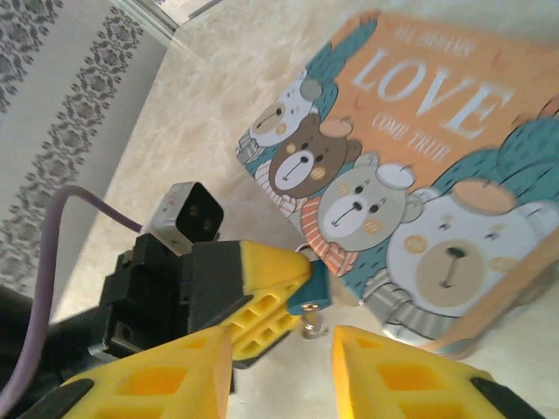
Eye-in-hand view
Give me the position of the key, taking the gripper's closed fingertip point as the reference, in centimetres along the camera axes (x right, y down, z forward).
(2.2, 4.4, 14.9)
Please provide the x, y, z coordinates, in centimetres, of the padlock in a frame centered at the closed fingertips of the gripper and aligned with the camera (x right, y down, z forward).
(1.6, 0.5, 8.7)
